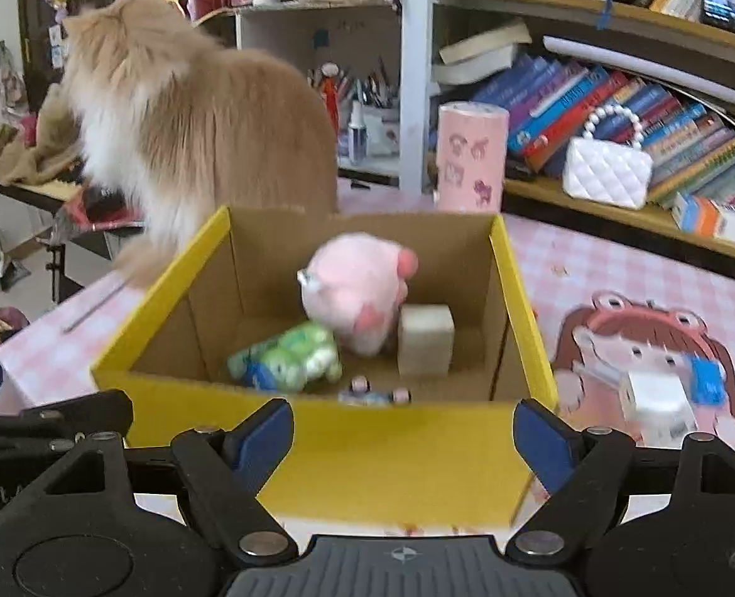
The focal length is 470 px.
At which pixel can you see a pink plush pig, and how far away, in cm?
[354, 292], 32.7 cm

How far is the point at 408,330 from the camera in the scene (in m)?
0.351

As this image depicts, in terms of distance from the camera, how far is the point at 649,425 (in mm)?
315

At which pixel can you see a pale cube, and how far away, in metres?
(426, 340), 0.355 metres

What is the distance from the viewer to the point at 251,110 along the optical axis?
0.438 metres

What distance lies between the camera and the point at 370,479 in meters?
0.236

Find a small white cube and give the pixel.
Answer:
(657, 403)

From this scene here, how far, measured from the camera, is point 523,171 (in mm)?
663

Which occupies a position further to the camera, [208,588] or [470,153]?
[470,153]

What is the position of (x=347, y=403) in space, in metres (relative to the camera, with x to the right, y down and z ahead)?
(-0.009, 0.046, 0.204)

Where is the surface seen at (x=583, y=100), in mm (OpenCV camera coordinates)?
(314, -293, 592)

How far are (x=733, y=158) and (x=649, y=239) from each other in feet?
0.617

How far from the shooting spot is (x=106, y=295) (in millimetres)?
485

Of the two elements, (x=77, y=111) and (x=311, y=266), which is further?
(x=77, y=111)

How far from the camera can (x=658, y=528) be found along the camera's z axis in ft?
0.168

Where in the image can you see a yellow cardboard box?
[354,455]

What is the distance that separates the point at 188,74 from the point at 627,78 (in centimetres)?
57.9

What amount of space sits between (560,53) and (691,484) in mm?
655

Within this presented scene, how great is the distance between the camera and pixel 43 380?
367mm

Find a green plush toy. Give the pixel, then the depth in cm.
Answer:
(291, 355), 34.6 cm

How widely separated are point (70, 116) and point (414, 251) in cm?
92.7

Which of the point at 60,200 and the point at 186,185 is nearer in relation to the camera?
the point at 186,185
